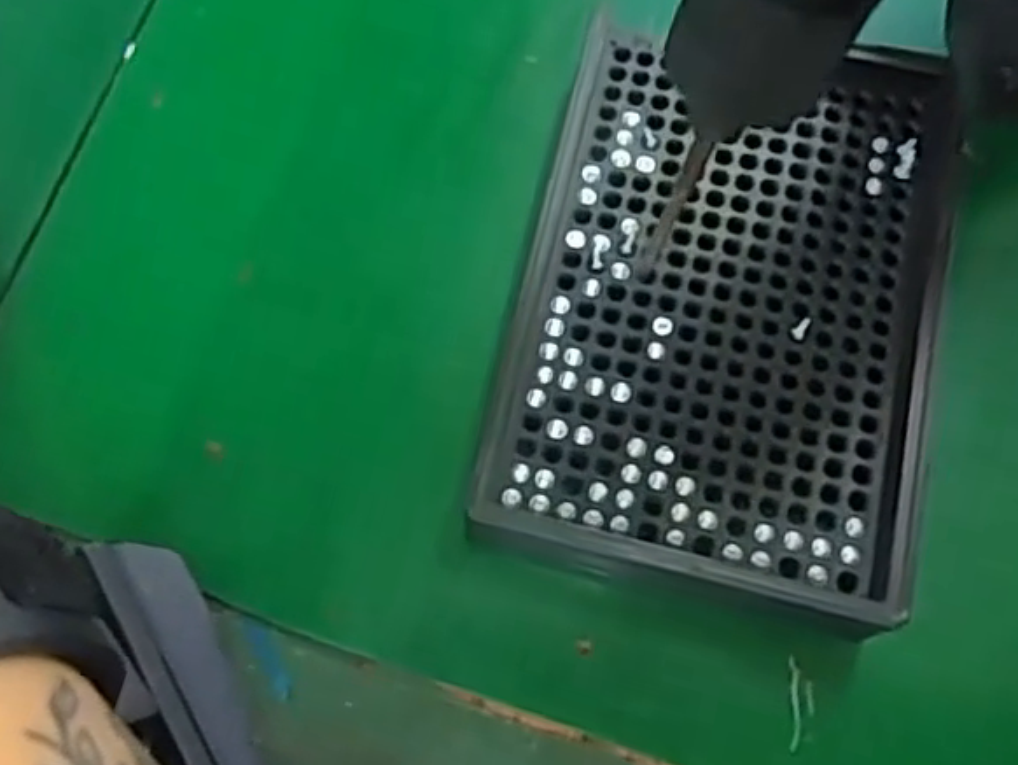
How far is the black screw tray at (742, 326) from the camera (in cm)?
24.2
